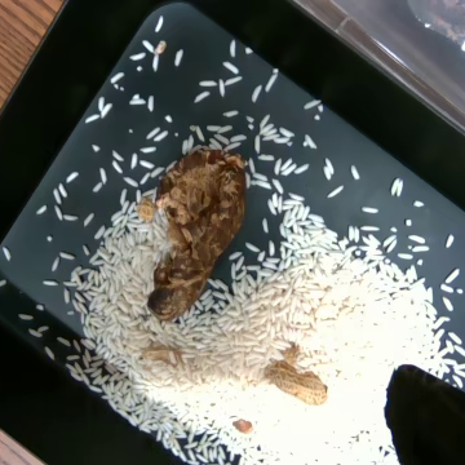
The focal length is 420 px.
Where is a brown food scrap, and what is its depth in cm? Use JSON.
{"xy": [200, 195], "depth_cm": 15.6}
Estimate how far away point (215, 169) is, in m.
0.156
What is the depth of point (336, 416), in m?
0.183
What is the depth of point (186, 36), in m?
0.167
